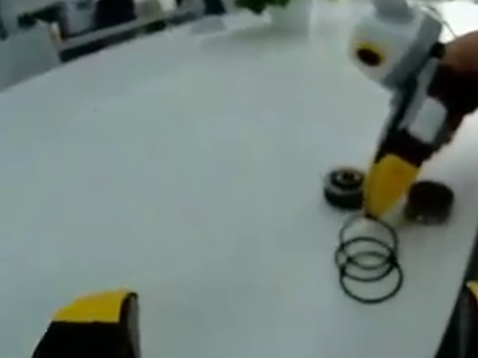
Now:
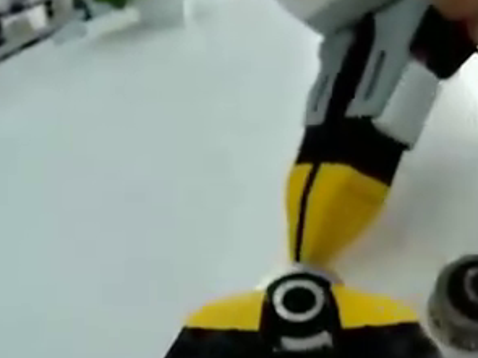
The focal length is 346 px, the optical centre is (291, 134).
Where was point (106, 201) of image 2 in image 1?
[254, 138]
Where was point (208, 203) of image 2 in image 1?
[314, 146]
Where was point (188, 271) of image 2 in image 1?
[298, 171]
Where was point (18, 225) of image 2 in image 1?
[193, 143]
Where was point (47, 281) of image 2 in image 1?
[216, 167]
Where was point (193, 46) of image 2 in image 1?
[315, 56]
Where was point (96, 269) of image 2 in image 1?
[247, 165]
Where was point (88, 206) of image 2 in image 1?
[243, 138]
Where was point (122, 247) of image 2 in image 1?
[263, 158]
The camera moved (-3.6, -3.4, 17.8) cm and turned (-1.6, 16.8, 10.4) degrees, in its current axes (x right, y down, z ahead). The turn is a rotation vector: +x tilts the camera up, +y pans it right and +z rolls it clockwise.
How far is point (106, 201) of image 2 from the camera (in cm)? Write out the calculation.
Same point in image 1: (254, 138)
Lens distortion: too large to triangulate
Depth by eye ≈ 20.8 cm
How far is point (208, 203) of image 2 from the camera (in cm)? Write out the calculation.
Same point in image 1: (314, 146)
Lens distortion: small
Corrected for the turn = (314, 146) rotated by (1.6, -16.8, -10.4) degrees = (213, 141)
Shift in y = 141 - 203 = -62 px
Pixels from centre = 141 - 134 = 7 px
Depth = (focal length * move down - pixels from centre * move ahead) / shift = (346 * (-3.4) - 7 * 17.8) / (-62) = (-1176.4 - 124.6) / (-62) = -1301 / (-62) = 21.0 cm
